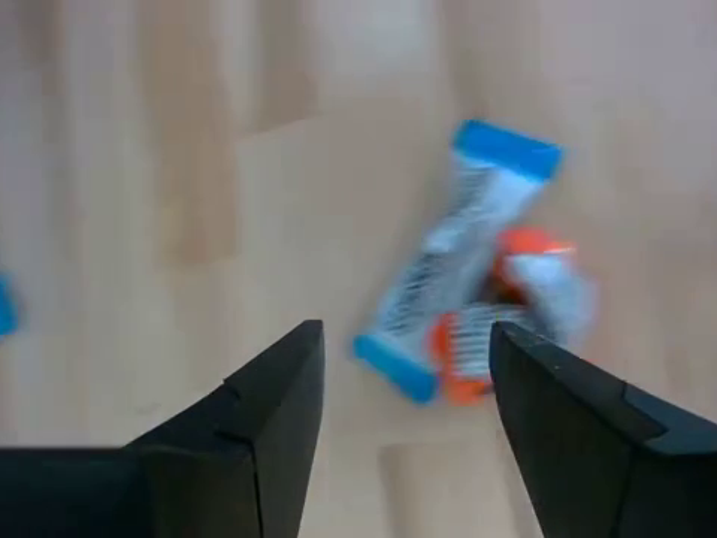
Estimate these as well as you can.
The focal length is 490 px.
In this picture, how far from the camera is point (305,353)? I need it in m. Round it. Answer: 0.09 m
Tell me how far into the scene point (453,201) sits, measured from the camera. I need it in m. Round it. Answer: 0.16 m
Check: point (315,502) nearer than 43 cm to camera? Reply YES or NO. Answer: YES
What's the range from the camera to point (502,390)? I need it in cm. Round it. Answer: 10 cm
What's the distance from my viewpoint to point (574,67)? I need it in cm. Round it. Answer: 16 cm
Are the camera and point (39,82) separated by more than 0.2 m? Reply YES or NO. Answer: YES
